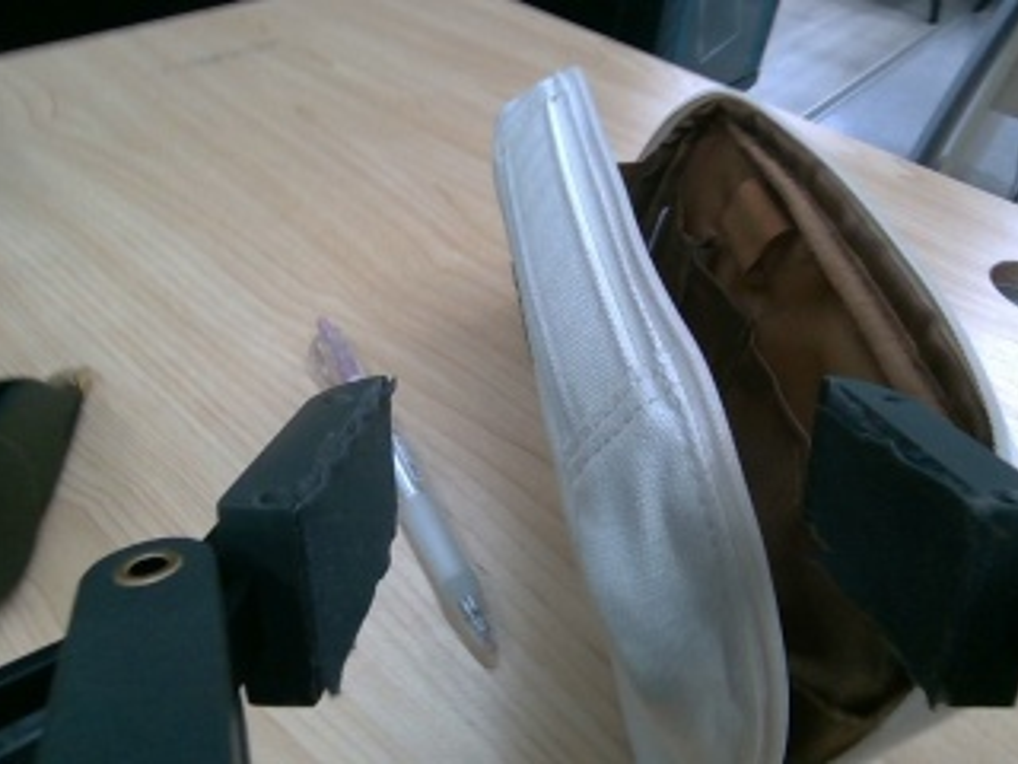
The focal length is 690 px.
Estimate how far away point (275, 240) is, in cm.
31.9
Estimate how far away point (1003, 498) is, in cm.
6.7
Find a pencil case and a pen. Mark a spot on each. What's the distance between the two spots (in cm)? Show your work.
Pencil case: at (717, 281), depth ≈ 22.6 cm
Pen: at (427, 533), depth ≈ 21.4 cm
Gap in the image plane ≈ 12.2 cm
Depth gap = 22.6 - 21.4 = 1.2 cm
Distance = sqrt(gap in the image plane^2 + depth gap^2) = sqrt(12.2^2 + 1.2^2) = 12.3 cm
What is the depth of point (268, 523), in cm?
6.6
